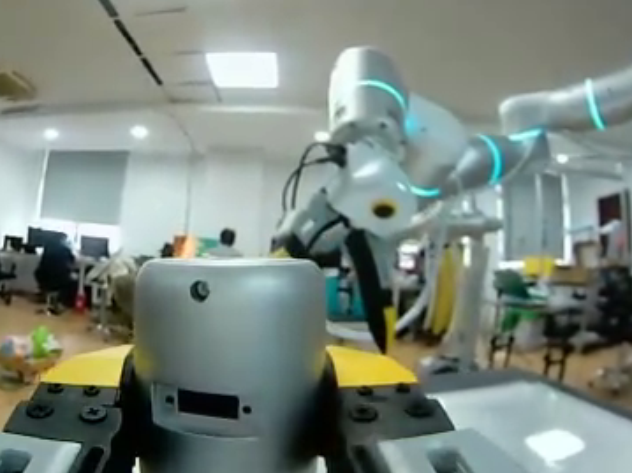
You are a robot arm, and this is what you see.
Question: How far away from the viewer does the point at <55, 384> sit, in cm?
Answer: about 7.1 cm

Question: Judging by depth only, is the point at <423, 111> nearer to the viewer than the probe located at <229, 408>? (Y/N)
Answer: N

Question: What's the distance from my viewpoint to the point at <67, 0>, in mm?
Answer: about 1744 mm

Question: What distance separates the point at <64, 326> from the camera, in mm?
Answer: about 3354 mm

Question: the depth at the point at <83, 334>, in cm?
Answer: about 322.1 cm

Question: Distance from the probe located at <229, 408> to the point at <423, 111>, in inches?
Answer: about 18.8 in

